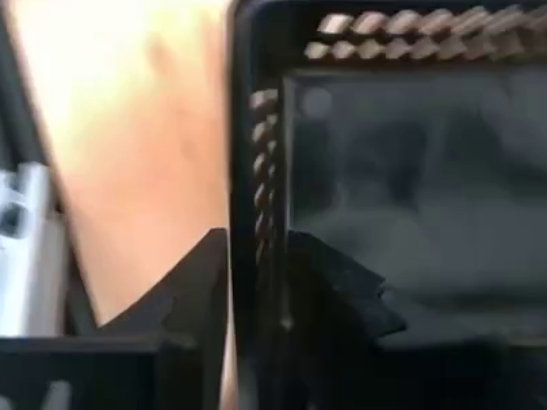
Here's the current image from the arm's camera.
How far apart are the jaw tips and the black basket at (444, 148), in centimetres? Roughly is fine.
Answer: It's 8 cm.
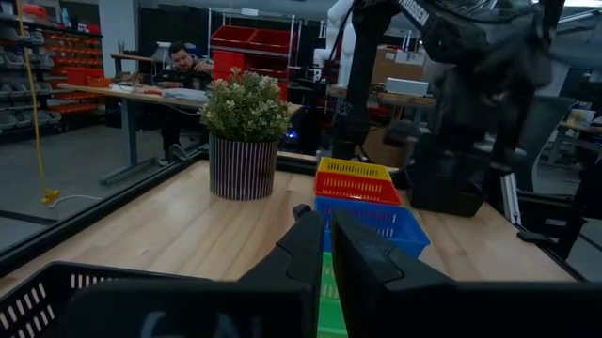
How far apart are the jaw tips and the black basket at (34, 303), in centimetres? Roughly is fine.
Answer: It's 32 cm.
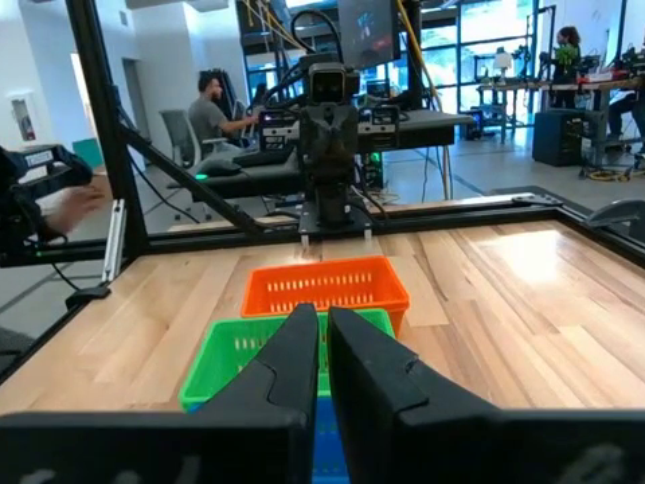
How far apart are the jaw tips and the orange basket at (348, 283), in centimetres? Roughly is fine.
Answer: It's 39 cm.
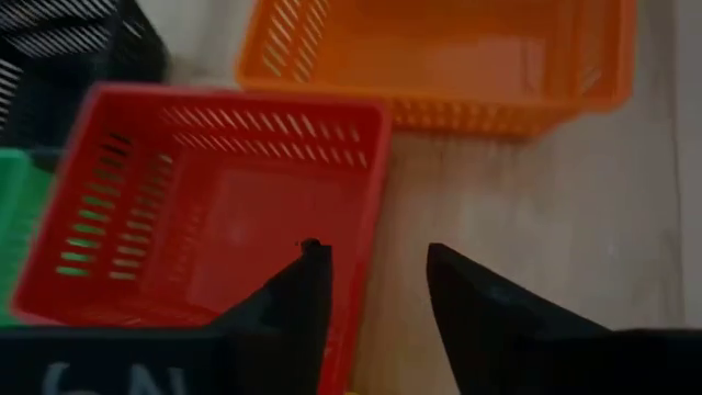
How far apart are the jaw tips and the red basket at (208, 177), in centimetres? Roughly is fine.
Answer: It's 15 cm.
